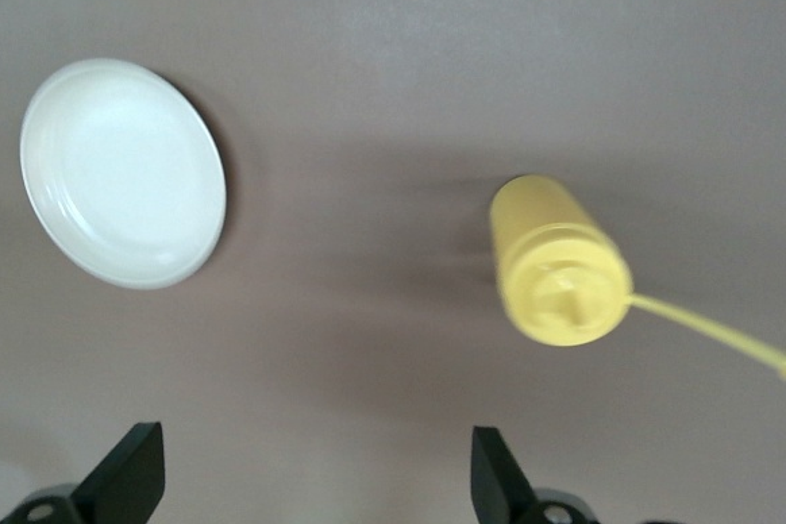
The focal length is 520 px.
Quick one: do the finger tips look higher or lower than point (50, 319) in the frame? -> Lower.
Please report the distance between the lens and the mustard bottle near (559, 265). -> 10.3 inches.
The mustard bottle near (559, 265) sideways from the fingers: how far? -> Right: 4.5 inches.
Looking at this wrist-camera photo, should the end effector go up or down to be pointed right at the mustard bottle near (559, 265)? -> Up.
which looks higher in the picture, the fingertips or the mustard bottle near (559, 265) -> The mustard bottle near (559, 265).
